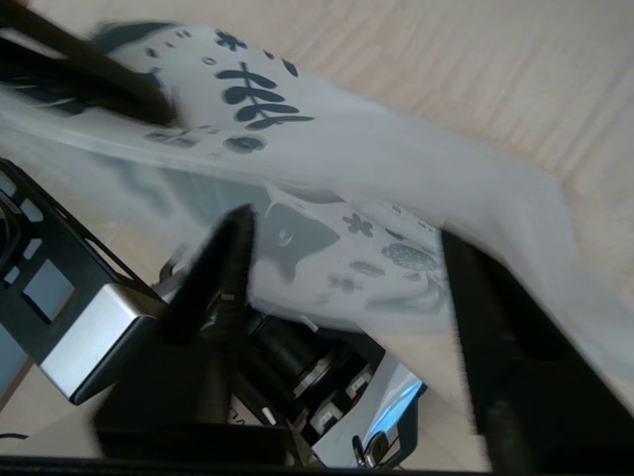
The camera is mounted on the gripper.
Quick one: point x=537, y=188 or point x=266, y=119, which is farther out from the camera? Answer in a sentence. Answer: Ranking point x=266, y=119 and point x=537, y=188 by depth, the farther comes out as point x=266, y=119.
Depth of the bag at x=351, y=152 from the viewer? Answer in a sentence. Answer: The bag at x=351, y=152 has a depth from the camera of 22.3cm.
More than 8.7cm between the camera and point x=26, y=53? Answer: Yep.
